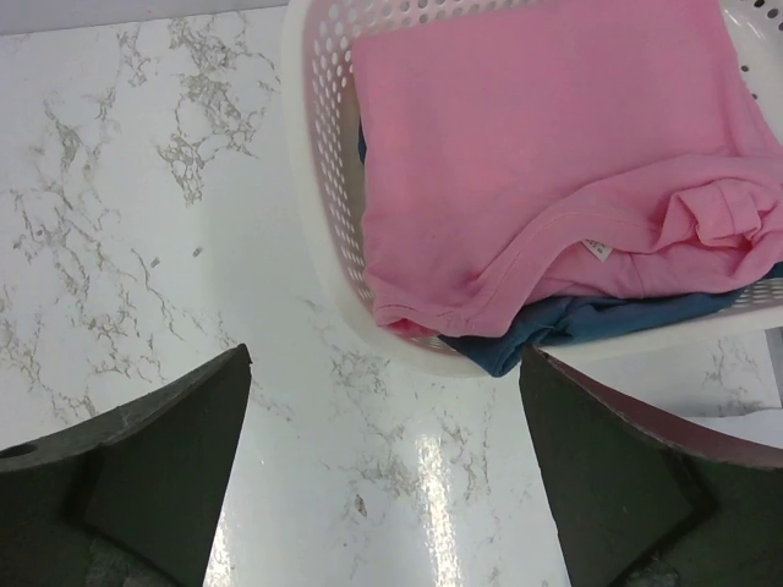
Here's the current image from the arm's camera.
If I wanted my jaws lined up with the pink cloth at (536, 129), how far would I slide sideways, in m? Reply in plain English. The TCP must translate sideways to align with the pink cloth at (536, 129), by 0.089 m right.
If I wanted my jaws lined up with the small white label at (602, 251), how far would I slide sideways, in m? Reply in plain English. The TCP must translate sideways to align with the small white label at (602, 251), by 0.114 m right.
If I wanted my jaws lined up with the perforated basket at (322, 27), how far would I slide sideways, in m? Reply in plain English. The TCP must translate sideways to align with the perforated basket at (322, 27), by 0.031 m left.
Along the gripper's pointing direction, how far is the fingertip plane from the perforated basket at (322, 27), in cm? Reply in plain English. Along the gripper's pointing direction, the perforated basket at (322, 27) lies ahead of the fingertips by 18.1 cm.
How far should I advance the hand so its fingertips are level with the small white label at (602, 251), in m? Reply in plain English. Measured along the approach axis, the fingertips are short of the small white label at (602, 251) by 0.096 m.
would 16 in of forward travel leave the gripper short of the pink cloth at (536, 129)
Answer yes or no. No.
